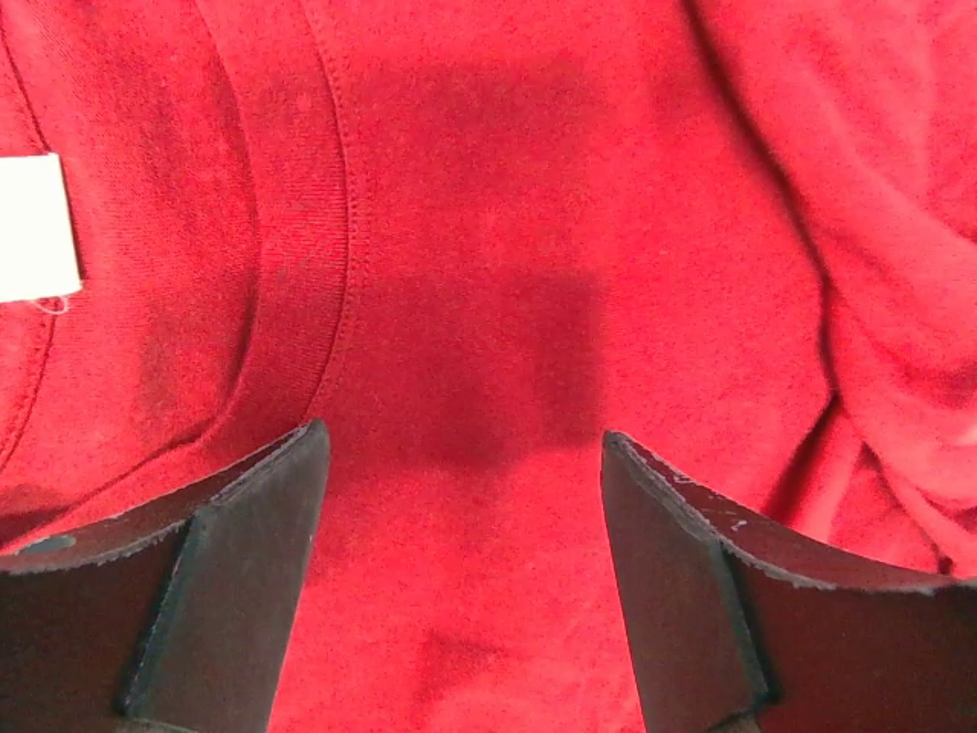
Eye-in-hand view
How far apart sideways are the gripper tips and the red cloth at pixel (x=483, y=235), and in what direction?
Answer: Right 0.5cm.
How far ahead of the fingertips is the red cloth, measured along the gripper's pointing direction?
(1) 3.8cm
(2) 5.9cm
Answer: 1
